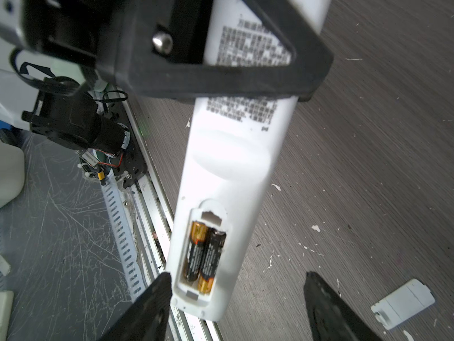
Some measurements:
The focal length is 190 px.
[request] How far in front of the end effector tip, along its axis, is the cover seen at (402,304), in inches? Answer in JSON.
[reply] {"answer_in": 2.6}
[request] With depth held fixed, what translation aligns the gripper with the cover, in inches? Answer in JSON. Count right and down as positive.
[reply] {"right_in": 7.3, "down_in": 5.2}
